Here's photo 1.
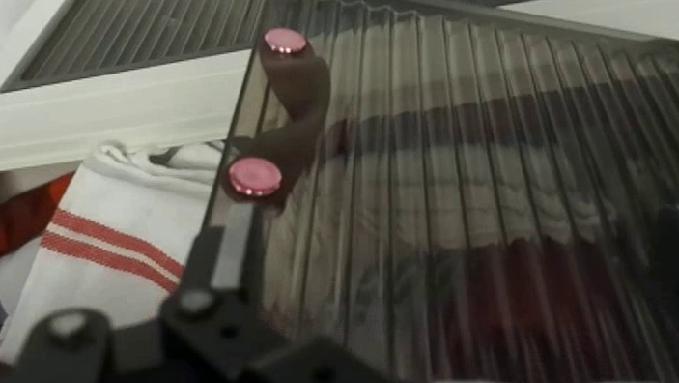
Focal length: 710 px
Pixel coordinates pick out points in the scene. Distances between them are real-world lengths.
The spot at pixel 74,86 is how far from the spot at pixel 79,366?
14.7 inches.
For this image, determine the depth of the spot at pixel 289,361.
3.8 inches.
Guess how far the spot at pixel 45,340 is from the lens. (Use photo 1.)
4.1 inches.
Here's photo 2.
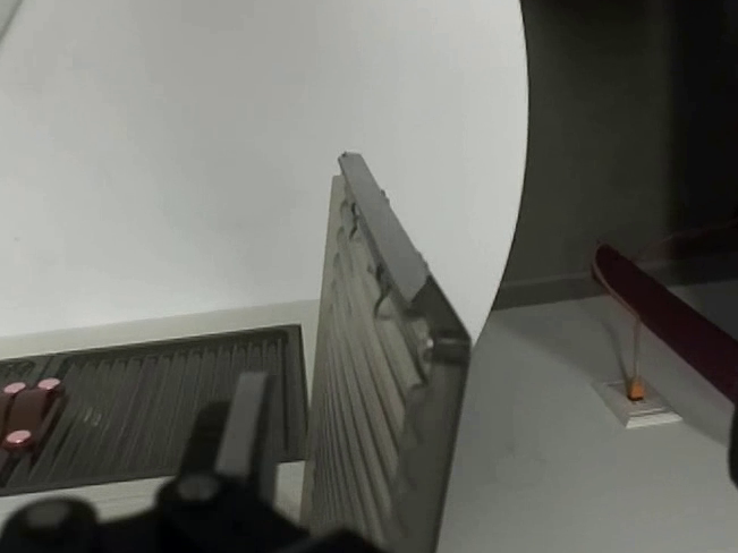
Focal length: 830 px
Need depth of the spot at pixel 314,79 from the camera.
25.9 inches.
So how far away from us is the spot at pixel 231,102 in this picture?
25.9 inches.
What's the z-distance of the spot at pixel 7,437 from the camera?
20.7 inches.
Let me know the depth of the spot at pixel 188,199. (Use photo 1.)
15.7 inches.
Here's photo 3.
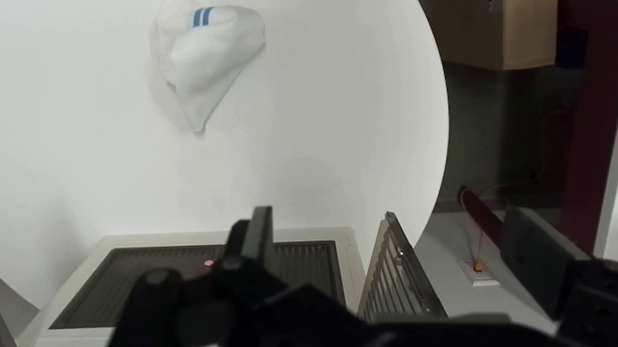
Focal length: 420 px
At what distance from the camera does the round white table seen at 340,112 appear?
28.3 inches.
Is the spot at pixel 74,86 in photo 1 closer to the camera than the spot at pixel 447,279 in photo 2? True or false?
True.
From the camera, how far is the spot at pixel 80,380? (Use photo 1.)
3.8 inches.
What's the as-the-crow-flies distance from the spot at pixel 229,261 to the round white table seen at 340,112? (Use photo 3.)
24.5 inches.
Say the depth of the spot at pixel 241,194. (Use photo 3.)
30.4 inches.
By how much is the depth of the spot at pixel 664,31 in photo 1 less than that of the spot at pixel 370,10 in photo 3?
13.4 inches.
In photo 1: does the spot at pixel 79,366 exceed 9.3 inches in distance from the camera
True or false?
False.
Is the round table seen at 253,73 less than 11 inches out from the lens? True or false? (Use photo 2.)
False.
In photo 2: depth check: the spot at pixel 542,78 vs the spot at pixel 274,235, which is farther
The spot at pixel 542,78.
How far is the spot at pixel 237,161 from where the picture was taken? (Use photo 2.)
26.5 inches.
